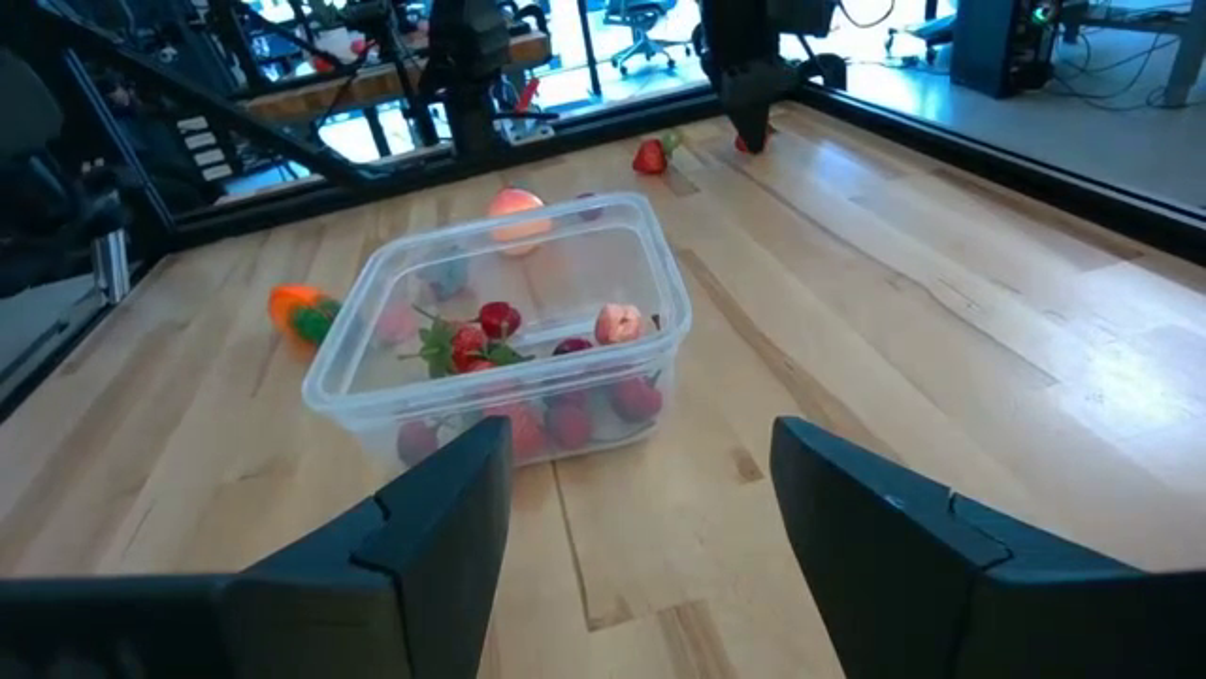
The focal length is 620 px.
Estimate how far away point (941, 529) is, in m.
0.07
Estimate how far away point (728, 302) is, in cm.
38.1
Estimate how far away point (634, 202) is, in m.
0.36
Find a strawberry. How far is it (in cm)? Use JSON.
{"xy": [634, 393], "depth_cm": 25.6}
